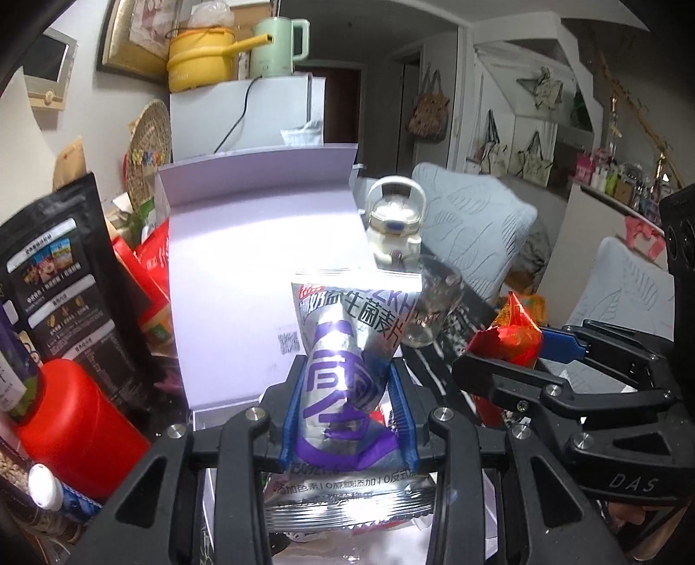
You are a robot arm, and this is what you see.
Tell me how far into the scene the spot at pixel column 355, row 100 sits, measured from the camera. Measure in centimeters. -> 293 centimeters
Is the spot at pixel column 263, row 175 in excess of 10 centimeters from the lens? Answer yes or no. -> yes
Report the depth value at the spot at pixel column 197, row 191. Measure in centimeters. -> 25 centimeters
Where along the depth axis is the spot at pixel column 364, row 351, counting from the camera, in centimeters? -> 10 centimeters
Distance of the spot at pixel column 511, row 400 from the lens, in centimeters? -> 8 centimeters
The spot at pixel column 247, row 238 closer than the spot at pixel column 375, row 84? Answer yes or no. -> yes
